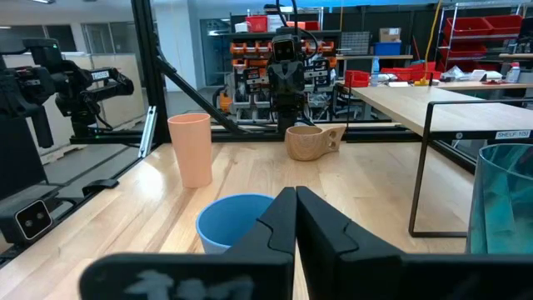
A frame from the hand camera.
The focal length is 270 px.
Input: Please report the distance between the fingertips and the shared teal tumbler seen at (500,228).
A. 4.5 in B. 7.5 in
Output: B
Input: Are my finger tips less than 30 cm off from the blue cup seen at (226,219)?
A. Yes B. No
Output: A
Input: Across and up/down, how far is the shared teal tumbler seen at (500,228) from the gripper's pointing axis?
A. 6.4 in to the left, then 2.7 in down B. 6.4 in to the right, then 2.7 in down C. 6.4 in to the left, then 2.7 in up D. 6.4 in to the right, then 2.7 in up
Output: B
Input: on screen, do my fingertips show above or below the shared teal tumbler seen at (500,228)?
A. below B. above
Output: B
